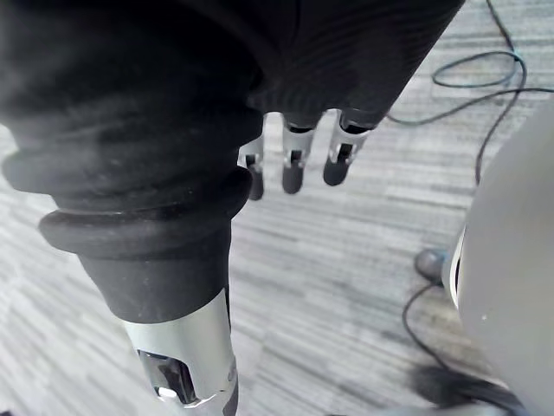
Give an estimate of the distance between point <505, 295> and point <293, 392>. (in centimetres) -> 67.3
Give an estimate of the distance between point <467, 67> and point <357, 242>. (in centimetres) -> 43.5
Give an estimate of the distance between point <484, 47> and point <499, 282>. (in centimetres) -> 64.4
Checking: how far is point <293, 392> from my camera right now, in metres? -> 0.670
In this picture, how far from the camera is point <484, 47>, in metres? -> 0.538
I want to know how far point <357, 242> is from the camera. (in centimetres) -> 62.5
